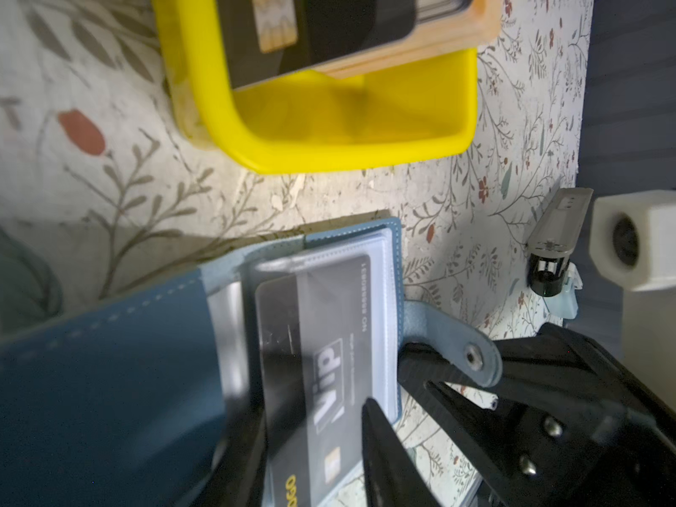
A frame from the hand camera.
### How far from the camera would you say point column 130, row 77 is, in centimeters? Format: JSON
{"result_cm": 6.2}

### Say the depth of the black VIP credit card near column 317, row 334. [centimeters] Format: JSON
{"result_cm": 9.9}

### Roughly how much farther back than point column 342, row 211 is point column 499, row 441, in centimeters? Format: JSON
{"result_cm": 2.3}

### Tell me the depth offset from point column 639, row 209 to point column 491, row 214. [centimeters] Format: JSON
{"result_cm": 12.7}

